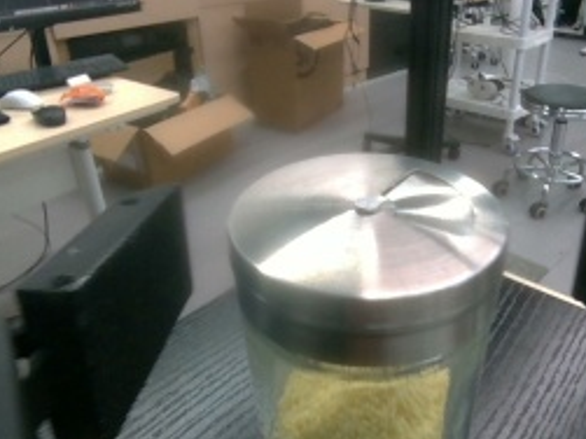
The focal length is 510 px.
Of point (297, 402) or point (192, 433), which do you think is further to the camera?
point (192, 433)

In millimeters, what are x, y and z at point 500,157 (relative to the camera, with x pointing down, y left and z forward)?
(-292, -983, 2314)

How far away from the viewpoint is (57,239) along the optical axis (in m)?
1.936

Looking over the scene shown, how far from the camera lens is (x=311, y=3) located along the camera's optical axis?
9.479 ft

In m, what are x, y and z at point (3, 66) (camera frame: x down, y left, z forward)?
(-0.577, 1.083, 1.961)

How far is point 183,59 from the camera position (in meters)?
2.492

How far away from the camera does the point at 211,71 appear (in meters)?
2.592

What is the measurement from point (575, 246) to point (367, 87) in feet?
6.418

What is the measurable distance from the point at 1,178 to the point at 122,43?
41.09 inches

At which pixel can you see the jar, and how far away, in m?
(363, 381), 0.078 m

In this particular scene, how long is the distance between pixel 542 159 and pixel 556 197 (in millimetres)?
186

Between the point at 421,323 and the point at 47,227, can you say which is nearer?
the point at 421,323

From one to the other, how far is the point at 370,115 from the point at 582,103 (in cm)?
135.2

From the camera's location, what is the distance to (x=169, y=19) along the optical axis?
2.375 m

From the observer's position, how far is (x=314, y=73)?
2.584 meters

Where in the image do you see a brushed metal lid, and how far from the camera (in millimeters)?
(367, 225), 83 millimeters

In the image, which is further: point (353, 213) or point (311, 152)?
point (311, 152)

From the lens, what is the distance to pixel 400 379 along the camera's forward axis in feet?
0.256

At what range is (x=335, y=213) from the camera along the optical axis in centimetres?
8.7
